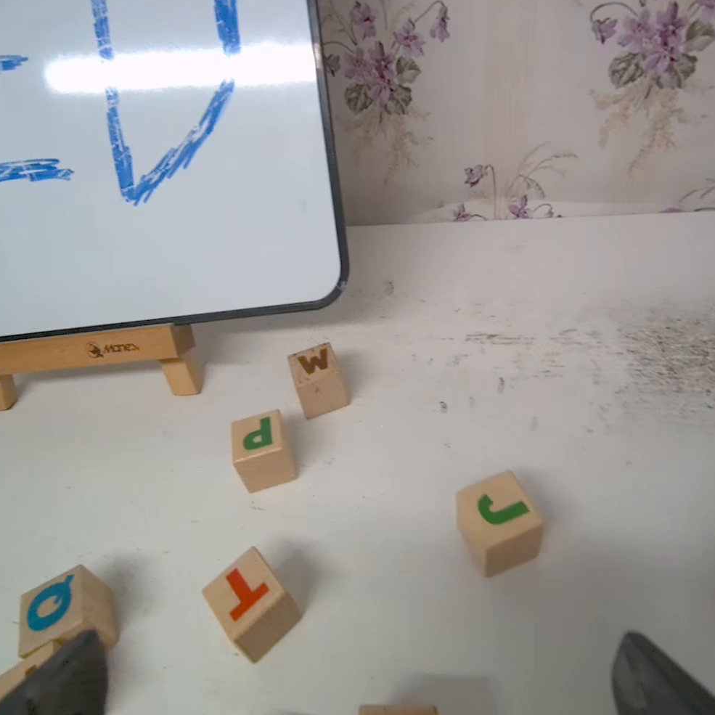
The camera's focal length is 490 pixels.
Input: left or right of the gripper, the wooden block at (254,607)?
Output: Left.
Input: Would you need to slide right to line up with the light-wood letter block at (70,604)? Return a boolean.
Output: False
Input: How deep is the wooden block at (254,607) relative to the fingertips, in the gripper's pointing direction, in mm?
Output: 86 mm.
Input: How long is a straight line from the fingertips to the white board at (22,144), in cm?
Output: 34.7 cm.
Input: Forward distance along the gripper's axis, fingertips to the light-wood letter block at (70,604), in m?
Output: 0.096 m.
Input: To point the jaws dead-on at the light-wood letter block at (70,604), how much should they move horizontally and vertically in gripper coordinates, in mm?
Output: Left by 135 mm, then down by 99 mm.
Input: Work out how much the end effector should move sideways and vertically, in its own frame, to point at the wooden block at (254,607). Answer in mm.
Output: Left by 46 mm, then down by 88 mm.
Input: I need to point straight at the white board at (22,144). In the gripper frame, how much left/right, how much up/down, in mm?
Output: Left by 210 mm, then up by 76 mm.
